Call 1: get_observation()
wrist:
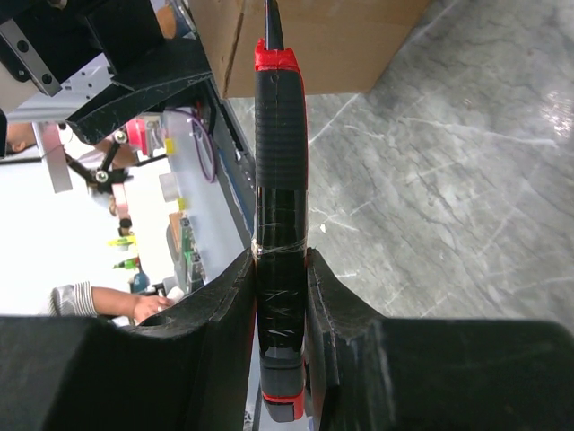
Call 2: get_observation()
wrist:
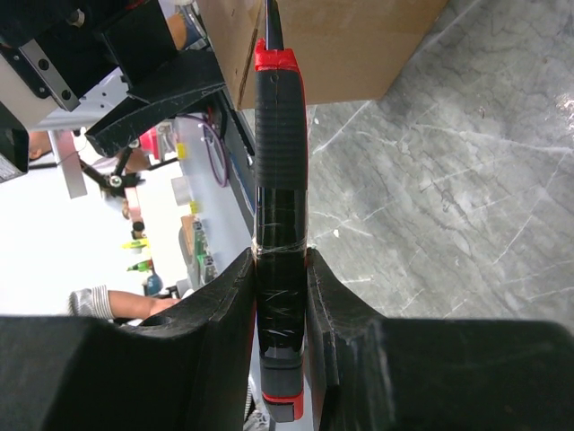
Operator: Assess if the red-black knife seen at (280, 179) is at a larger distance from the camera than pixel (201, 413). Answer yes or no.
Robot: yes
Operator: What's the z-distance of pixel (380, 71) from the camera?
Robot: approximately 8.4 inches
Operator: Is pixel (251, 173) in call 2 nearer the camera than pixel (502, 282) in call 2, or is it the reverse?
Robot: pixel (502, 282) in call 2
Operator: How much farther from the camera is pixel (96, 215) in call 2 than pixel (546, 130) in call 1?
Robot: 107.3 inches
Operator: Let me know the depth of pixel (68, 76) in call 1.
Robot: approximately 8.5 inches
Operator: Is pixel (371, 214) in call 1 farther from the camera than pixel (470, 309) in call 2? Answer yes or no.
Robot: yes
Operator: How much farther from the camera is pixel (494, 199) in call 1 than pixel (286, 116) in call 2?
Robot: 2.5 inches
